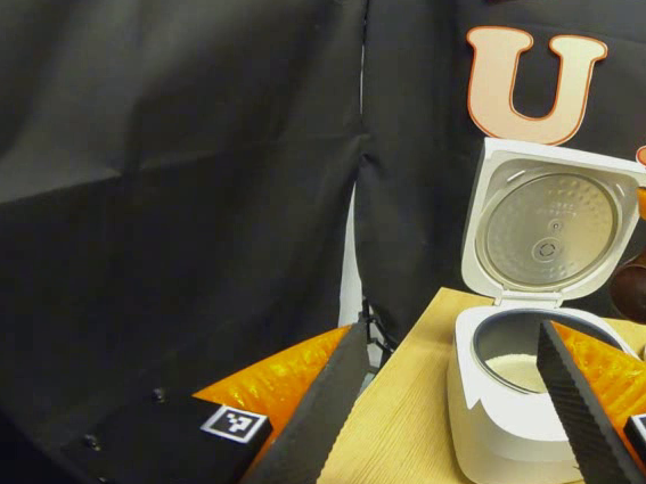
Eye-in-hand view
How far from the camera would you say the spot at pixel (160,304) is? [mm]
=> 581 millimeters
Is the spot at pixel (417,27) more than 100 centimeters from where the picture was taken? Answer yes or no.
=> no
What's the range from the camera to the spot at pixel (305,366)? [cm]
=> 12.6 centimeters
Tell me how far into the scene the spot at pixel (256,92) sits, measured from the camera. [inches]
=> 24.3 inches
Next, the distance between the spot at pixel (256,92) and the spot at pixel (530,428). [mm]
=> 680 millimeters
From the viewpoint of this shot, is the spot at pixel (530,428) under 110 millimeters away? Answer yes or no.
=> no
